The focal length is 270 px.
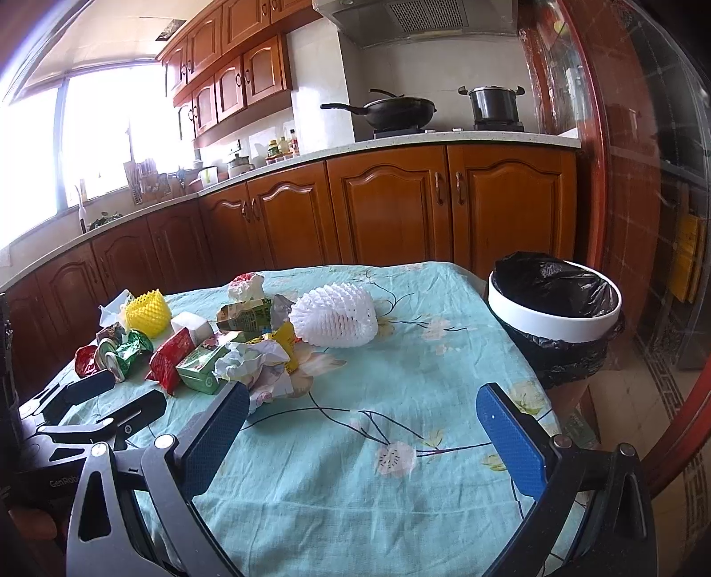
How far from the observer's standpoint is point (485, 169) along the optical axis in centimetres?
73.7

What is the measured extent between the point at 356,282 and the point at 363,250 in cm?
61.2

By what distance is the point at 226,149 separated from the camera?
1.725m

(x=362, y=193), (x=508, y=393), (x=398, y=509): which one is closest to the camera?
(x=398, y=509)

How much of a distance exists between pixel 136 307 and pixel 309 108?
1.262m

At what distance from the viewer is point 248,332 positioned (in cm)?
33.3

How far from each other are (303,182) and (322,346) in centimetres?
93.5

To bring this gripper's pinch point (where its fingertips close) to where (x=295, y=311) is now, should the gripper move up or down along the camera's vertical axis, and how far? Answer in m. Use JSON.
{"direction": "up", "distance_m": 0.030}

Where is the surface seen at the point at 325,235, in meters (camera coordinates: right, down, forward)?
(-0.149, -0.288, 1.099)

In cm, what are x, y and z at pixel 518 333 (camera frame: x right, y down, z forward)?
(17.9, 3.3, 27.4)

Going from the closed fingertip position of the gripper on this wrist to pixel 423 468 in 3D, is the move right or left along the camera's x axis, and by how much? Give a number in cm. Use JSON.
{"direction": "right", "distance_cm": 4.1}

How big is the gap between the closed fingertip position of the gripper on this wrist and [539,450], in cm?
8.7

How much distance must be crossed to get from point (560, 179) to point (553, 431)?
852 millimetres

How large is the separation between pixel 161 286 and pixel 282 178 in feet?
2.852

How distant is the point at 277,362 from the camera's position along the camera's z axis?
221 millimetres

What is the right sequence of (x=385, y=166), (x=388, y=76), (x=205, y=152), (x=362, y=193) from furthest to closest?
(x=205, y=152) → (x=388, y=76) → (x=362, y=193) → (x=385, y=166)

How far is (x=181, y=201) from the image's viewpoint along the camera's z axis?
3.990 ft

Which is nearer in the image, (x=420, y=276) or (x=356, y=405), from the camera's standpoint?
(x=356, y=405)

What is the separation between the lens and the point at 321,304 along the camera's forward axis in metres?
0.272

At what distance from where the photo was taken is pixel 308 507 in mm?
138

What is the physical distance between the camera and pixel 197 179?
151.9 cm

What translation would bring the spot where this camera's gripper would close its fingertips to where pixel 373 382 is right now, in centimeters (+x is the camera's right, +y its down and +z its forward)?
(1.0, 3.4, 11.4)

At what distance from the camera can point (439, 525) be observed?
0.117 meters

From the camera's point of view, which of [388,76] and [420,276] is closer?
[420,276]

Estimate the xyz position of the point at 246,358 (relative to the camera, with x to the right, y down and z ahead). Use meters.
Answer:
(-0.093, 0.044, 0.206)

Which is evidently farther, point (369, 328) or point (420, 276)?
point (420, 276)

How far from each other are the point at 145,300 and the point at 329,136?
1.155 metres
